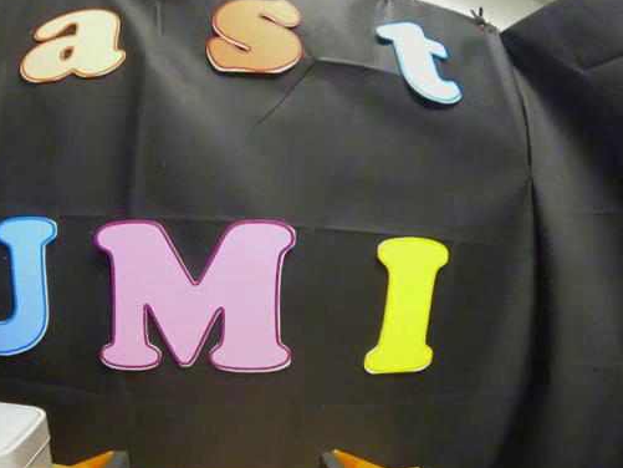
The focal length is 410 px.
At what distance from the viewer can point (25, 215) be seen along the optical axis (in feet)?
1.992

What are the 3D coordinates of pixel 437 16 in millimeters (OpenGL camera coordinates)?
(416, 724, -974)

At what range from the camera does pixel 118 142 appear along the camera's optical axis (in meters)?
0.672

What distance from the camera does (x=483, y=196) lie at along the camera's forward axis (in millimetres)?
875

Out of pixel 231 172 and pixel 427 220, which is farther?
pixel 427 220

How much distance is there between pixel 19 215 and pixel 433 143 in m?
0.877

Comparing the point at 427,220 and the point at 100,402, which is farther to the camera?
the point at 427,220

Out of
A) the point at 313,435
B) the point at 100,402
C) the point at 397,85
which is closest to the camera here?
the point at 100,402

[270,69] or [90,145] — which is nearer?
[90,145]

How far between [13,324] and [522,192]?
3.958ft

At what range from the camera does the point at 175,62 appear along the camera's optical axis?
723 millimetres

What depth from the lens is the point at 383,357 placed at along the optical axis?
760mm

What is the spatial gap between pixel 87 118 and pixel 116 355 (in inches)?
20.71

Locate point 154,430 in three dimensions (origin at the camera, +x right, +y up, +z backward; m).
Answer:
(-0.294, -0.440, -0.653)

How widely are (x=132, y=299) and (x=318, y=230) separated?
0.370 m

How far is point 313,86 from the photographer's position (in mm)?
805

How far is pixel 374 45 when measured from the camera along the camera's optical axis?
2.911 ft

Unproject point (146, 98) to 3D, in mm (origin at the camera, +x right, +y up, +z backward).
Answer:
(-300, 309, -688)

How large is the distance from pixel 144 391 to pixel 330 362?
0.363m

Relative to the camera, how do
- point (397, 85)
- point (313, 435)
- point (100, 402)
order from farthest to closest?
point (397, 85)
point (313, 435)
point (100, 402)

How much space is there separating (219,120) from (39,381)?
693 mm

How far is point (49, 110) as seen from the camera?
0.637m

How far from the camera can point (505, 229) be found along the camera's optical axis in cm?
88.4
